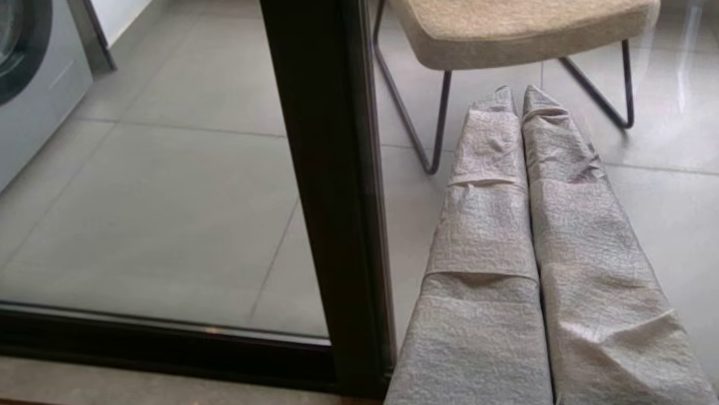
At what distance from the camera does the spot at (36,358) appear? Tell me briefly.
1.43 m or so.
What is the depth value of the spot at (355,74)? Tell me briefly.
Maybe 0.77 m.
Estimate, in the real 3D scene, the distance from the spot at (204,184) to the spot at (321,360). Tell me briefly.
roughly 0.55 m
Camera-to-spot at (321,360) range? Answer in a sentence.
I'd estimate 1.30 m.
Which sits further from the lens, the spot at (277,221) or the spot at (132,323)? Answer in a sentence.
That would be the spot at (277,221).
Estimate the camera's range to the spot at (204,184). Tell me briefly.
Roughly 1.62 m from the viewpoint.
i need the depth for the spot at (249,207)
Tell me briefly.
About 1.59 m from the camera.
